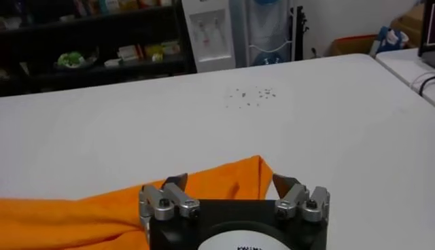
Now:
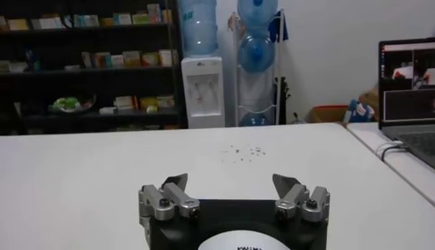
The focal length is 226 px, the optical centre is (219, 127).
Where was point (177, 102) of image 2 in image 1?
[183, 47]
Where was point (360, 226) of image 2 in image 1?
[388, 174]
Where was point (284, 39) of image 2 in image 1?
out of view
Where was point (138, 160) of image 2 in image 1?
[136, 113]
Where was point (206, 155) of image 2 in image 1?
[210, 102]
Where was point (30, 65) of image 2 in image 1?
[24, 19]
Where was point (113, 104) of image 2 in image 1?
[117, 56]
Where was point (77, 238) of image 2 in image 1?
[76, 198]
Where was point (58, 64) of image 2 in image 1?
[52, 14]
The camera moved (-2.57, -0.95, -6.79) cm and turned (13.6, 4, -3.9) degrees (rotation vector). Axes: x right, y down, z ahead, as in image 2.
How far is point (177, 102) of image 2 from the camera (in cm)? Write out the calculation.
Same point in image 1: (183, 47)
Lens distortion: small
With the camera's turn undone = (183, 47) rotated by (-13.6, -4, 3.9) degrees = (173, 100)
Parallax in x = 173 - 177 = -4 px, too small to triangulate
Depth by eye: about 192.3 cm
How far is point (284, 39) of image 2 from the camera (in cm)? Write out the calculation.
Same point in image 1: out of view, so can't triangulate
Depth by eye: about 158.8 cm
